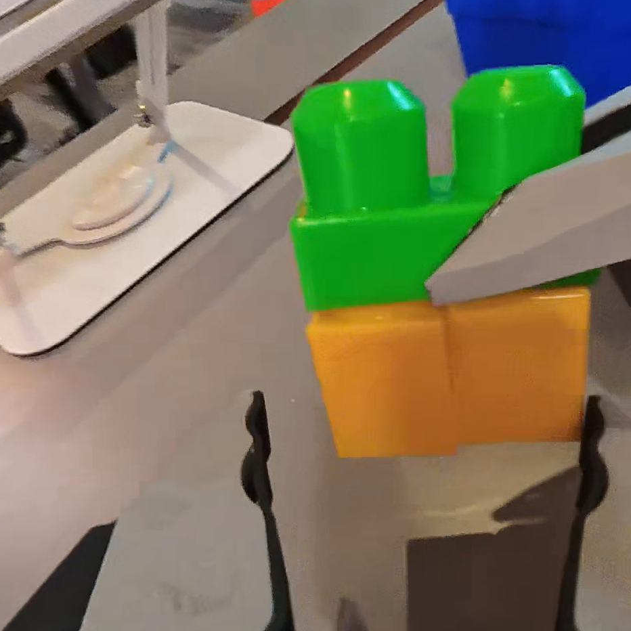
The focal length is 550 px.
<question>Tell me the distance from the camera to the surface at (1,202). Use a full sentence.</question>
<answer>Looking through the camera, the surface at (1,202) is about 509 millimeters away.</answer>
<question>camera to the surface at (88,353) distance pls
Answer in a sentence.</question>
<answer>The distance between the camera and the surface at (88,353) comes out to 337 millimeters.</answer>
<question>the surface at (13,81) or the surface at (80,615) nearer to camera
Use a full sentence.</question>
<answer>Of the surface at (13,81) and the surface at (80,615), the one in front from the camera's view is the surface at (80,615).</answer>
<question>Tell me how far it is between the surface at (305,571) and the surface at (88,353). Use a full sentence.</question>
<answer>In the real scene, the surface at (305,571) and the surface at (88,353) are separated by 197 millimeters, point to point.</answer>
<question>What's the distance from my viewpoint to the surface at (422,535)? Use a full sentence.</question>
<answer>From the look of it, the surface at (422,535) is 185 millimeters from the camera.</answer>
